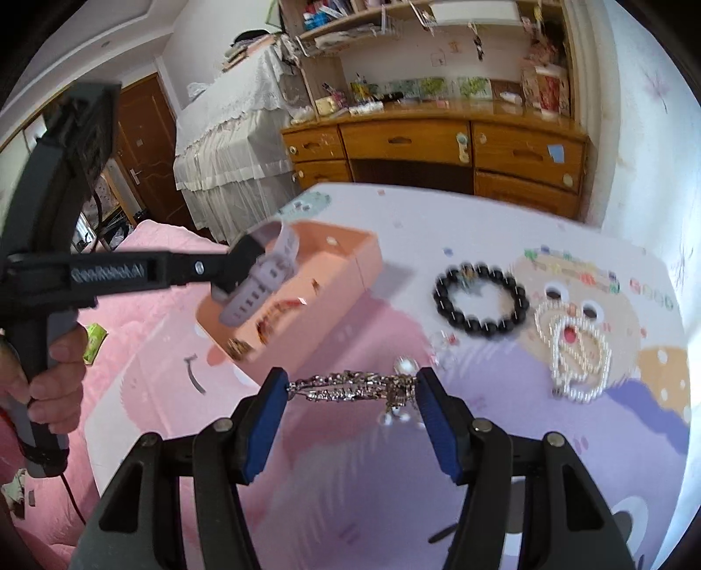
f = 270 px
Query: Identify the one closer to the camera: pixel 314,116 or pixel 466,368.
Result: pixel 466,368
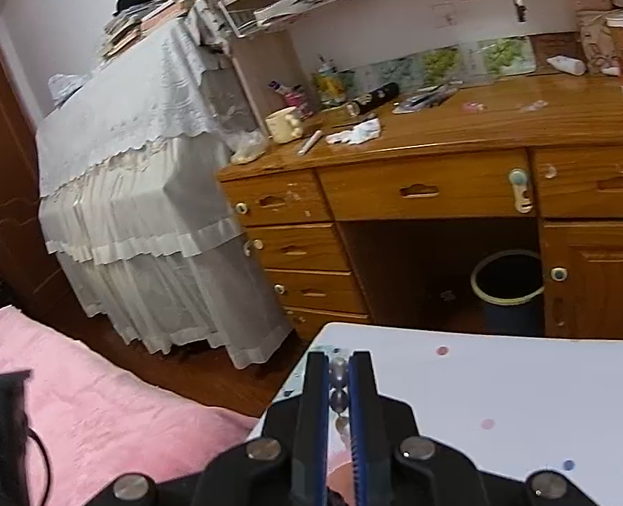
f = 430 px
Query: Identify the one closer to the camera: pixel 150,258 or pixel 339,261.
Result: pixel 339,261
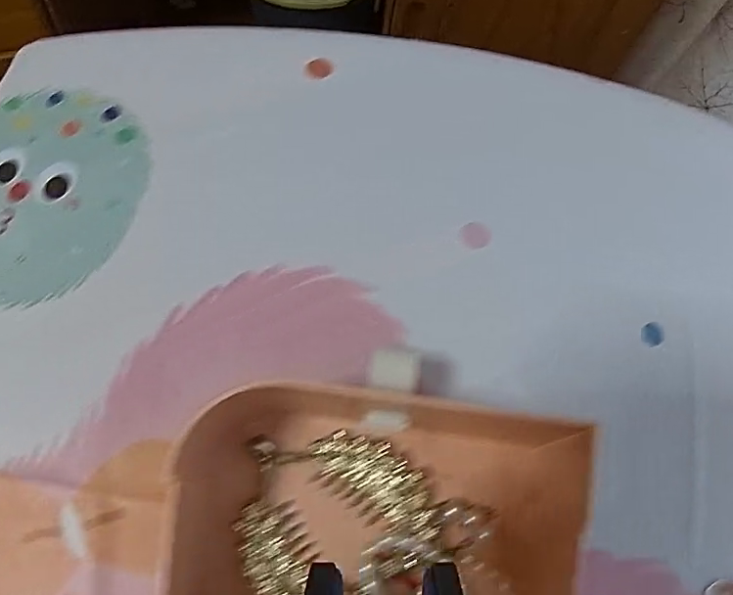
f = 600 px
Query: Identify the one closer to the camera: pixel 2,189 or pixel 238,423.
Result: pixel 238,423
